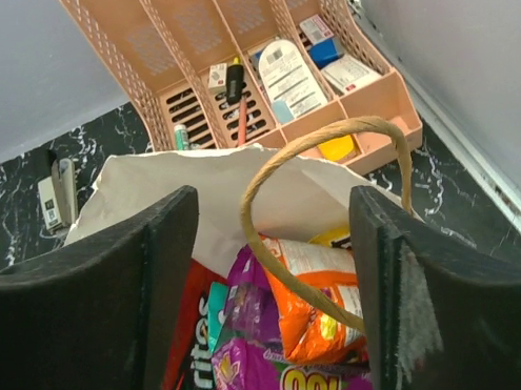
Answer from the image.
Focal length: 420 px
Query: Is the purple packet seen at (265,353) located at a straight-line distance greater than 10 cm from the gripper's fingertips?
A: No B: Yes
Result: B: Yes
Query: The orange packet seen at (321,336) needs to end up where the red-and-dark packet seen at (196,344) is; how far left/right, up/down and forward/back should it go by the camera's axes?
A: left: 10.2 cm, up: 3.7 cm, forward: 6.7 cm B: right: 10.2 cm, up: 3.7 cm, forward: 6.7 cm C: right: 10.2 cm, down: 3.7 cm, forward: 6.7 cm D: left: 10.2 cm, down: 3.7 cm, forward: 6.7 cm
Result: D: left: 10.2 cm, down: 3.7 cm, forward: 6.7 cm
